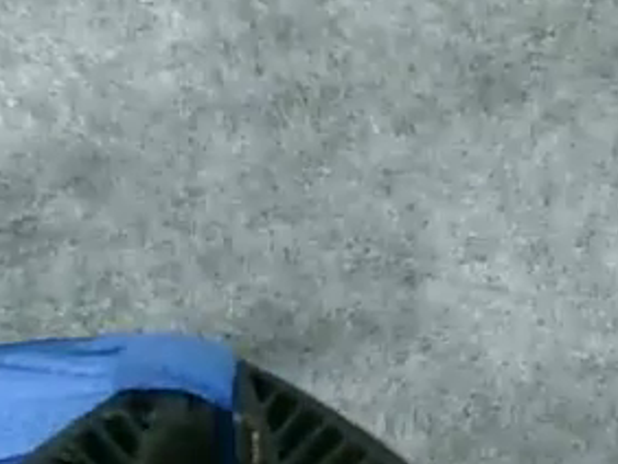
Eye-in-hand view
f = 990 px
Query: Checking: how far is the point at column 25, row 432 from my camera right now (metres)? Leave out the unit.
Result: 0.14
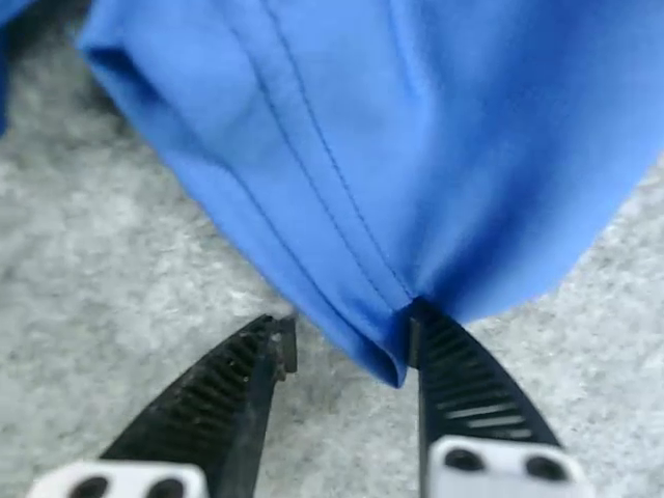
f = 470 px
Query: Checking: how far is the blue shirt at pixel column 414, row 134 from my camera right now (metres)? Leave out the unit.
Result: 0.10
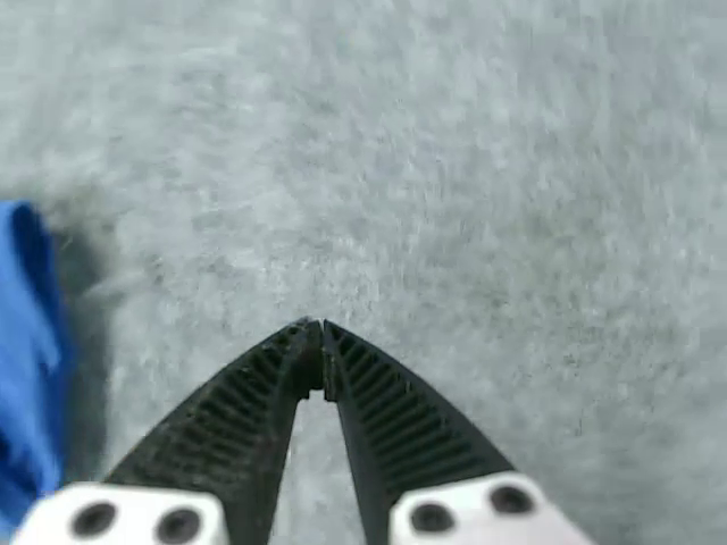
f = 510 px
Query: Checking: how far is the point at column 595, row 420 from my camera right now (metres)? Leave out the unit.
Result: 0.20
